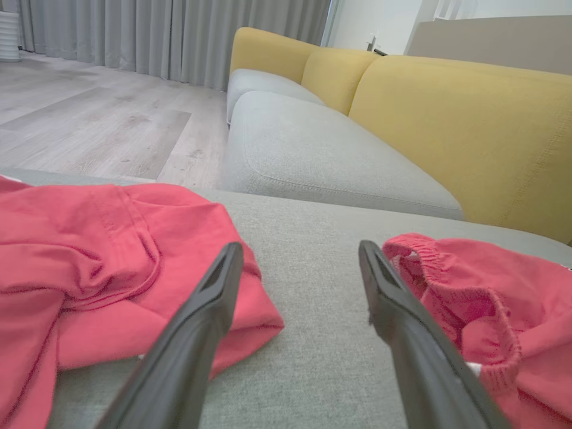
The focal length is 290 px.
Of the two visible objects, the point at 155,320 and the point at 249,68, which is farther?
the point at 249,68

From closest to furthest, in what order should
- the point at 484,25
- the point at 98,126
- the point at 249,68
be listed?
the point at 484,25
the point at 98,126
the point at 249,68

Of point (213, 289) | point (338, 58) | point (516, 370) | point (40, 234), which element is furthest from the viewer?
point (338, 58)

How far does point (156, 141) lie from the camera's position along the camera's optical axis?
149.9 centimetres

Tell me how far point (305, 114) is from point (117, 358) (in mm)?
999

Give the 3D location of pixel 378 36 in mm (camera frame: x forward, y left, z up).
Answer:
(1977, -625, 1209)

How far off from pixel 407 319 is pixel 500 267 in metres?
0.205

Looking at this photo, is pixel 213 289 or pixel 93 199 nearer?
pixel 213 289

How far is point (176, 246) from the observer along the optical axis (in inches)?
7.56

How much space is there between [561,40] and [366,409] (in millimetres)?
1255

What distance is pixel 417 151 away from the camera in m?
0.974

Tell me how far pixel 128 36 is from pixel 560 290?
12.080ft

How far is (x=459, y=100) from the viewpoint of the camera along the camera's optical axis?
2.740ft

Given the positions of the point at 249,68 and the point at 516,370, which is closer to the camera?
the point at 516,370

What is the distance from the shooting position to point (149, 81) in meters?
2.837

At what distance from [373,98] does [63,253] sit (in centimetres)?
141.1

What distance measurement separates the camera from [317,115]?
3.567 ft

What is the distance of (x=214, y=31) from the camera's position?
9.896 feet

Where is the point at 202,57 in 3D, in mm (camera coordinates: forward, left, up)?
(3112, 864, 1637)

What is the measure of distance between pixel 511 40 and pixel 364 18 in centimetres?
148.3

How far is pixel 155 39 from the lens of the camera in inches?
116.53

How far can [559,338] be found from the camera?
7.17 inches

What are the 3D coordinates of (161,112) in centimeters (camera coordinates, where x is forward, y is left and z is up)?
(198.8, 82.9, 67.9)
